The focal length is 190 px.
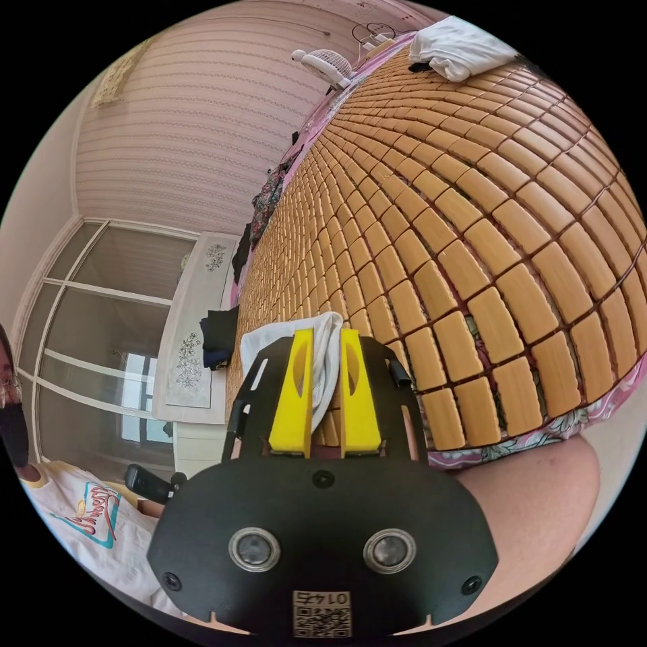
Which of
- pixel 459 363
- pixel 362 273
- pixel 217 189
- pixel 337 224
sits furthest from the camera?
pixel 217 189

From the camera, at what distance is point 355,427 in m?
0.063

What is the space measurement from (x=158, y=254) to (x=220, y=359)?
159.9cm

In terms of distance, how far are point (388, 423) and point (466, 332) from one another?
0.074 metres

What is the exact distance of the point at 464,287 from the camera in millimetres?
95

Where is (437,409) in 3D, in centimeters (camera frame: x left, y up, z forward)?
(-7.3, -5.0, 9.9)

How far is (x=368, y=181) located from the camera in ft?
0.626

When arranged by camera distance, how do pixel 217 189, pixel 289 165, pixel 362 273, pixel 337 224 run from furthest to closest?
pixel 217 189 > pixel 289 165 > pixel 337 224 > pixel 362 273

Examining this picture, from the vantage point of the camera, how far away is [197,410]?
42.37 inches

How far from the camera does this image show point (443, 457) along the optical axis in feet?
0.319

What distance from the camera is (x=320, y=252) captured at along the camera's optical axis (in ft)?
0.867

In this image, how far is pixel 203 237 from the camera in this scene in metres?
1.665

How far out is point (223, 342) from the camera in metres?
1.017

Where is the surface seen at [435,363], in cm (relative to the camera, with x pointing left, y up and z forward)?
(-7.3, -2.2, 10.6)

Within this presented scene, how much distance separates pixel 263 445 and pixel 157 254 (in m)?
2.405

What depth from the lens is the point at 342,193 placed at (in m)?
0.238

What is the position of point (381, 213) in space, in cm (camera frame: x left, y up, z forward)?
(-6.1, 11.8, 16.7)

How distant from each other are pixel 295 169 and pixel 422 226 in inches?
30.23

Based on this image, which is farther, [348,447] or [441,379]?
[441,379]

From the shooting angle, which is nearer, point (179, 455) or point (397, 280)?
point (397, 280)

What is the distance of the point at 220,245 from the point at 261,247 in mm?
1320

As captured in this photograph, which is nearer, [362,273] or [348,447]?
[348,447]

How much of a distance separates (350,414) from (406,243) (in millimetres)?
137
